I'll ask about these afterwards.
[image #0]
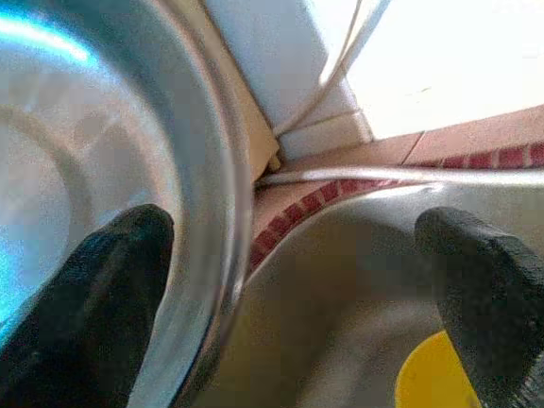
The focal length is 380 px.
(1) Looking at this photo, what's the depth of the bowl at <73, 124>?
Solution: approx. 0.129 m
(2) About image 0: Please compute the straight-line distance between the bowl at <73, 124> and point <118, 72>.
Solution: approx. 0.023 m
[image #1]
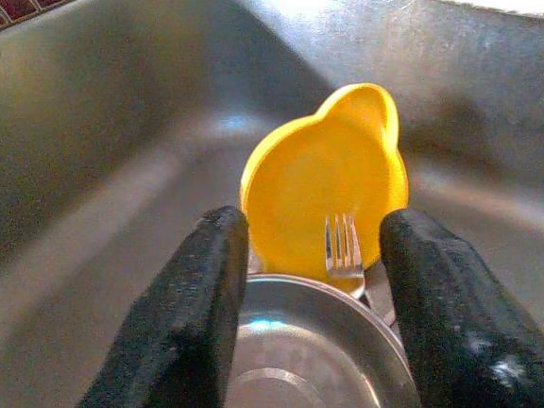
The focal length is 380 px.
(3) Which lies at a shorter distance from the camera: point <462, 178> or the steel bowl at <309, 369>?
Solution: the steel bowl at <309, 369>
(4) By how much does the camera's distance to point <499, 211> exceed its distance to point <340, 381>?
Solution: approx. 0.052 m
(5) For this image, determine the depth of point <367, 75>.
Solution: approx. 0.252 m
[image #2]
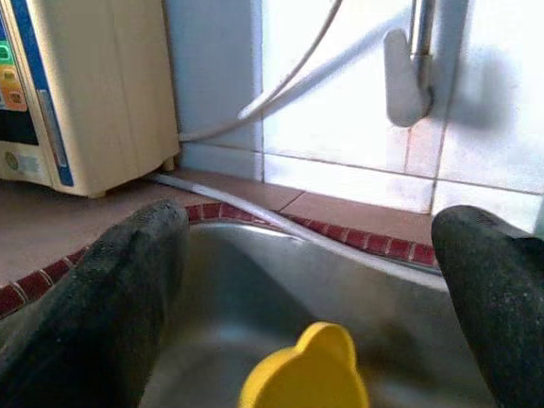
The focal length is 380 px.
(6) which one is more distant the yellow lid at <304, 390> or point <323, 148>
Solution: point <323, 148>
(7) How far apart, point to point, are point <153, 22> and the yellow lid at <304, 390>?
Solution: approx. 0.386 m
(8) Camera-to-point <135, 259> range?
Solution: approx. 0.070 m
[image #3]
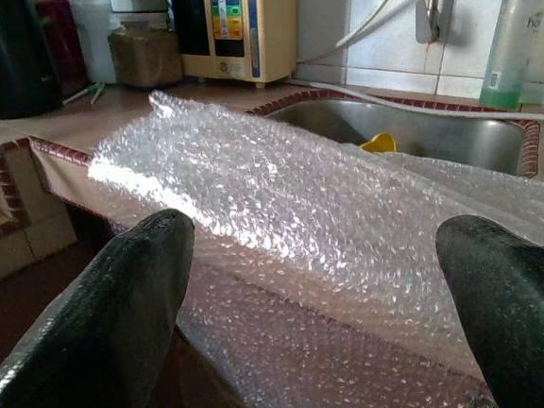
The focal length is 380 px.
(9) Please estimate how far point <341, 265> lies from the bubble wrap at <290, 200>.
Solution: approx. 0.072 m
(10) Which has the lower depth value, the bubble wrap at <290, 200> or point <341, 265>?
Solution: point <341, 265>
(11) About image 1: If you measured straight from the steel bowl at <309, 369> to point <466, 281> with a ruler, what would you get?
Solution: approx. 0.172 m
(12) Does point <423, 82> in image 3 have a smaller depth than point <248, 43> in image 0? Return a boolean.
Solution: false
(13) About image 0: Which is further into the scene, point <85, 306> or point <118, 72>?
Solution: point <118, 72>
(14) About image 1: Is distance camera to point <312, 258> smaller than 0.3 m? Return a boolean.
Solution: true
